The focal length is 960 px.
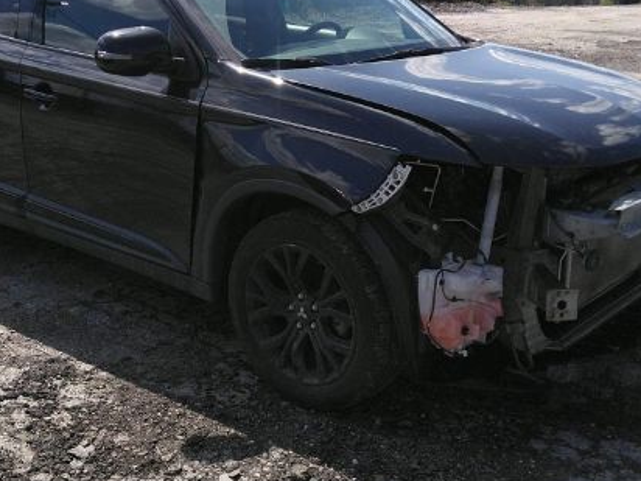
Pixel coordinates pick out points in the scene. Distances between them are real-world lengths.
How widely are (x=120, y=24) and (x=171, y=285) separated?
45.7 inches

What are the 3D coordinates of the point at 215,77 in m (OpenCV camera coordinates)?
(-0.41, -0.64, 3.73)

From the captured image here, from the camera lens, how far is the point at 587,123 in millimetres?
3437

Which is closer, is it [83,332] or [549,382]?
[549,382]

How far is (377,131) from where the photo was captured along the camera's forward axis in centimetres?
330

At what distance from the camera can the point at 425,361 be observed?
133 inches

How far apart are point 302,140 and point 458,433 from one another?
1.21 m

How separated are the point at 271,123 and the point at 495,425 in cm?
140

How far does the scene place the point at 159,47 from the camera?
371 centimetres

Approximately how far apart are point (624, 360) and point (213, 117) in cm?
201

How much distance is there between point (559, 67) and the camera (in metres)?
4.16

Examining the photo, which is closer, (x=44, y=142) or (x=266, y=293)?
(x=266, y=293)

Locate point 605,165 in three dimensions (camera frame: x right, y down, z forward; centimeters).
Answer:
(96, -25, 333)

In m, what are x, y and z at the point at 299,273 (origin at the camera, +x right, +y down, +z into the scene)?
(-0.08, 0.12, 3.59)

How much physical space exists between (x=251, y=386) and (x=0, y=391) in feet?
3.31

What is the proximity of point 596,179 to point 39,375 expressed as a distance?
2.32 metres

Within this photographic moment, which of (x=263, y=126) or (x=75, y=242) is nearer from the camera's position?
(x=263, y=126)

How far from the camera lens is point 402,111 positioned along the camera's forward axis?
10.9 ft

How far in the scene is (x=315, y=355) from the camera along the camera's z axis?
367 cm

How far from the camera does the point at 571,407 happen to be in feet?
12.5

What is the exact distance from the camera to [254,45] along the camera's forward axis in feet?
12.7
